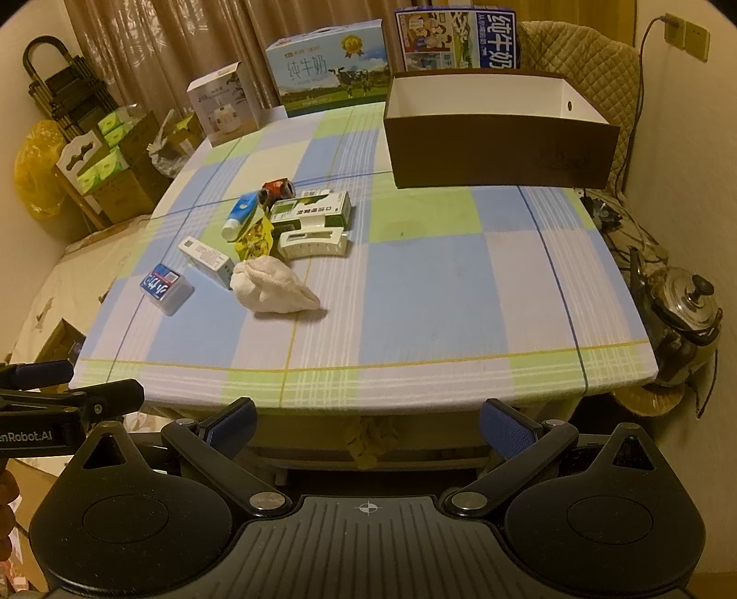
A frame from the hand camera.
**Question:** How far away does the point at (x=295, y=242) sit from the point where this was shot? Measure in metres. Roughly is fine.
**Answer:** 0.42

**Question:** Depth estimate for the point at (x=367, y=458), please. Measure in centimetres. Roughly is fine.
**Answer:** 64

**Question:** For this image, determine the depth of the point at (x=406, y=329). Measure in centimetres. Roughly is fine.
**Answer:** 35

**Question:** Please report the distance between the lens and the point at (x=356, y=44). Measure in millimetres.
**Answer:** 589

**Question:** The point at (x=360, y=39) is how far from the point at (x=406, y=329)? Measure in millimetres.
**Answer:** 669

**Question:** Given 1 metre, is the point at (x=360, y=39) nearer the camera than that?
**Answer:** Yes

